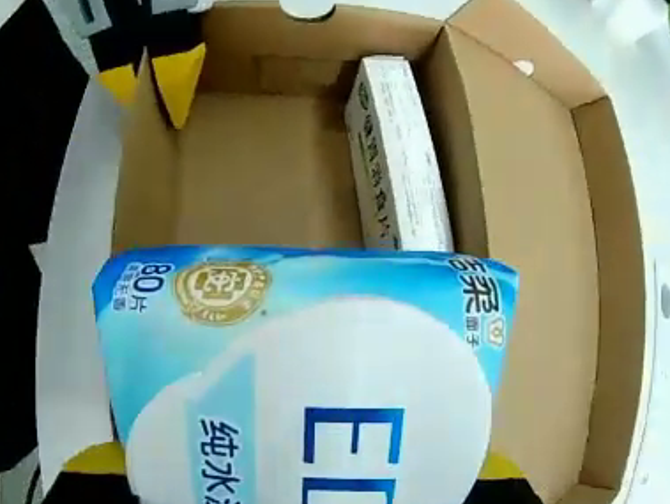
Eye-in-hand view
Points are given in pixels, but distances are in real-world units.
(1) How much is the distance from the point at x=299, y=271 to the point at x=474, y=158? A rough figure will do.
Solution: Straight line: 12 centimeters.
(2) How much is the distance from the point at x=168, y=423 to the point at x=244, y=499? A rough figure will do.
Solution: Straight line: 2 centimeters.
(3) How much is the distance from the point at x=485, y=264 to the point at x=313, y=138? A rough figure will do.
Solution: Straight line: 19 centimeters.
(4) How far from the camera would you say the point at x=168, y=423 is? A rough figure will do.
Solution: Somewhere near 6 centimeters.
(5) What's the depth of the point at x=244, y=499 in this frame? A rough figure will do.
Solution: 6 centimeters from the camera.
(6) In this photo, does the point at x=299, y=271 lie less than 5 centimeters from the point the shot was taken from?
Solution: no
